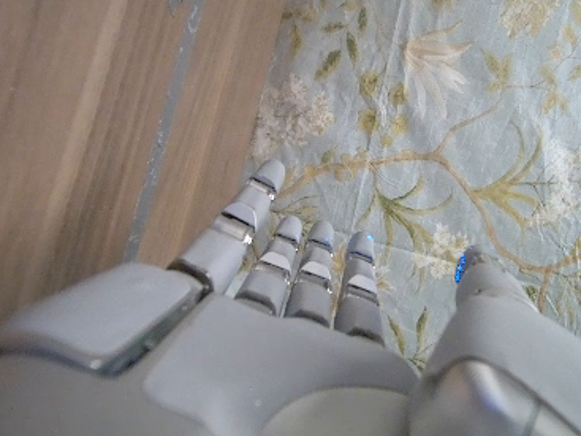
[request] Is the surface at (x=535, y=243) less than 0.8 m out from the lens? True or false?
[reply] true
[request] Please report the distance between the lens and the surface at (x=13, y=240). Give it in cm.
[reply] about 16.1 cm
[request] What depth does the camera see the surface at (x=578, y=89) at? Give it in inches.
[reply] about 17.7 in
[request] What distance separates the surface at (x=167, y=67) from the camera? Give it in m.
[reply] about 0.251 m
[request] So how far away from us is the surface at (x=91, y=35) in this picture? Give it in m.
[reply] about 0.178 m
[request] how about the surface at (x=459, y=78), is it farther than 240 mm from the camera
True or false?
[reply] true
